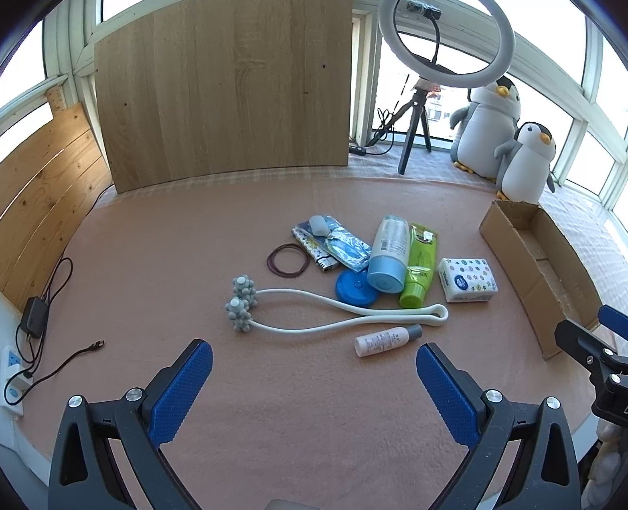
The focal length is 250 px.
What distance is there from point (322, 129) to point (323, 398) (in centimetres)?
44.1

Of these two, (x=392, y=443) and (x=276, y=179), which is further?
(x=276, y=179)

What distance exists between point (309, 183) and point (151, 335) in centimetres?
35.2

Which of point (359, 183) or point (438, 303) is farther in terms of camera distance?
point (359, 183)

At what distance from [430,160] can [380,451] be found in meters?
0.60

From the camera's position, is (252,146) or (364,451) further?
(252,146)

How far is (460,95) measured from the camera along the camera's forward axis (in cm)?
47.0

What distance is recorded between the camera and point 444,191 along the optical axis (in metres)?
0.44

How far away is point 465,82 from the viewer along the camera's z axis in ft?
1.03

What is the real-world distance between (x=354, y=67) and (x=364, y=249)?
16.66 inches

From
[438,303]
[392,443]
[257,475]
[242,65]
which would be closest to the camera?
[257,475]

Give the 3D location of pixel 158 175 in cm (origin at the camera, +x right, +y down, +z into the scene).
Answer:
(-34.3, -18.1, 44.9)

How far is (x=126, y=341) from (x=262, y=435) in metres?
0.20

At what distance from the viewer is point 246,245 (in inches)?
13.04

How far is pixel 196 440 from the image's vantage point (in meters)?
0.17

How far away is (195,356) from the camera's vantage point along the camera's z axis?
0.09 m

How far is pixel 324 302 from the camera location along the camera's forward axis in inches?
10.45

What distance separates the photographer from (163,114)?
37.0cm

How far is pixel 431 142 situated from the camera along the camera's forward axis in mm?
576

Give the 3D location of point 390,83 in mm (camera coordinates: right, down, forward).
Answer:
(183, -419, 475)

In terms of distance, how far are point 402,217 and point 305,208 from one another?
15.5cm

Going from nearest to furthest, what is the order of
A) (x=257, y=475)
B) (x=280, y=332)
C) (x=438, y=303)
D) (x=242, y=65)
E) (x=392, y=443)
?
(x=257, y=475)
(x=392, y=443)
(x=280, y=332)
(x=438, y=303)
(x=242, y=65)

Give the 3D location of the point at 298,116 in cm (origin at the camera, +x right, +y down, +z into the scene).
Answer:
(-2.8, -26.1, 41.3)
